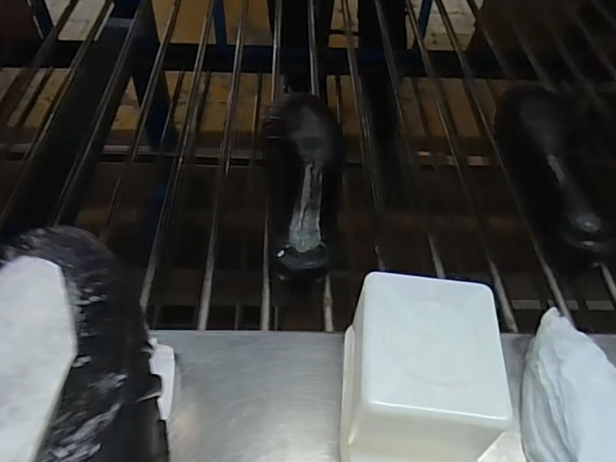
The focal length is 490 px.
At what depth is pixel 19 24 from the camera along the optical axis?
1.058m

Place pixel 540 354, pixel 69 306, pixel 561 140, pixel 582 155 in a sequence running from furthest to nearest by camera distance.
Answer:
1. pixel 582 155
2. pixel 561 140
3. pixel 540 354
4. pixel 69 306

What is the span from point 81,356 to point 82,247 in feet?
0.217

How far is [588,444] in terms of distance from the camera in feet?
1.225

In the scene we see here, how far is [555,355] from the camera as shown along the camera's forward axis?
411 mm

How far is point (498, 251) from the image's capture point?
890 mm

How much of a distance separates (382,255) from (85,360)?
1.354 ft

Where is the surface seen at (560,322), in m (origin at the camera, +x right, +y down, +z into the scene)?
(0.221, 0.080, 0.436)

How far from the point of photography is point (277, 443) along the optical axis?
1.292 ft

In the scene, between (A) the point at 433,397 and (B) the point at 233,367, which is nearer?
(A) the point at 433,397

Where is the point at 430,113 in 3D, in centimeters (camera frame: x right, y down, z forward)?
(28.1, -26.9, 114.3)

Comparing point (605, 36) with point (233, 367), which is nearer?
point (233, 367)

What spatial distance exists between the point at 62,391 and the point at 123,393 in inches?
0.83

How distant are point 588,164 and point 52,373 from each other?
73.7 centimetres

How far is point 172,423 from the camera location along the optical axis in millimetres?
395

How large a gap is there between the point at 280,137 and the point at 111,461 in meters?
0.461

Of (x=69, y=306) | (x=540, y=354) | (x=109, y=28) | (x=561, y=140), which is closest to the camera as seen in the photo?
(x=69, y=306)

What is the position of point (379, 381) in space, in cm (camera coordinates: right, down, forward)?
(4.6, 9.8, 32.1)

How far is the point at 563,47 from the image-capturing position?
928 mm

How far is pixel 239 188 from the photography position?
89.1 centimetres

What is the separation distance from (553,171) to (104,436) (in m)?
0.570

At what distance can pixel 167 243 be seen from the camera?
3.057ft

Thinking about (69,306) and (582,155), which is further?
(582,155)
